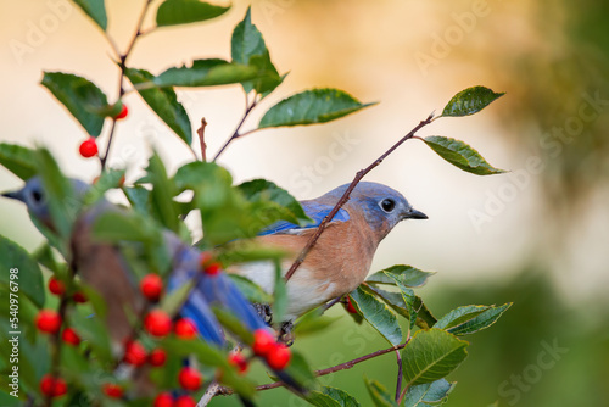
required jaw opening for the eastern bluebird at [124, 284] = 2 in
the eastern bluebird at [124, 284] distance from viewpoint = 19 in
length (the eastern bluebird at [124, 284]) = 6 in
